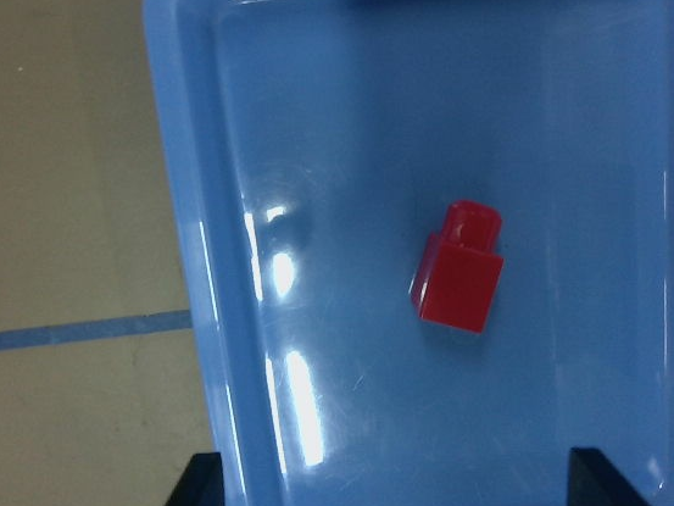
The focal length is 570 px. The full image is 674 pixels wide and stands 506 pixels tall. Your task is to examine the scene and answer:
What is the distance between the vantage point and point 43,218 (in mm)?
278

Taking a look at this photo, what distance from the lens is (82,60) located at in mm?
266

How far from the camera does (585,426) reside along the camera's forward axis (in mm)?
305

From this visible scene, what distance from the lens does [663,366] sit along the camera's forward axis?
11.80 inches

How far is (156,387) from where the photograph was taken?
0.295m

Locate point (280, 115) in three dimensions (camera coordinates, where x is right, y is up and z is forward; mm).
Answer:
(-27, 66, 272)

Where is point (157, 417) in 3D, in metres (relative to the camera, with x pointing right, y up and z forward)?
(-0.094, -0.087, 0.298)

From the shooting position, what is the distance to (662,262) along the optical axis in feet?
0.950

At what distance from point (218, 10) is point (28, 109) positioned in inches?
3.98

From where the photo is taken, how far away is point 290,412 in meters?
0.299

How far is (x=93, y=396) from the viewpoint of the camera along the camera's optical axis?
29.6cm

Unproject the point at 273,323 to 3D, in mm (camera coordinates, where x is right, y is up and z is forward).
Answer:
(-32, -36, 290)

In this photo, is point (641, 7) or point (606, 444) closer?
point (641, 7)

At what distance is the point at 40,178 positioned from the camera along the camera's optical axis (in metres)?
0.275

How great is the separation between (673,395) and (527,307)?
96 mm

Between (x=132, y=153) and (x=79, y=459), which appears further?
(x=79, y=459)

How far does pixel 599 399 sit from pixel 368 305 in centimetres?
13.7

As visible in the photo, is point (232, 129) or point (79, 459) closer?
point (232, 129)

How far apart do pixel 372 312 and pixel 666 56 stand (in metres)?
0.190

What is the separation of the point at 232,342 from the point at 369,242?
0.274 feet

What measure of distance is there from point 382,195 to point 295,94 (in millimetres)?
64
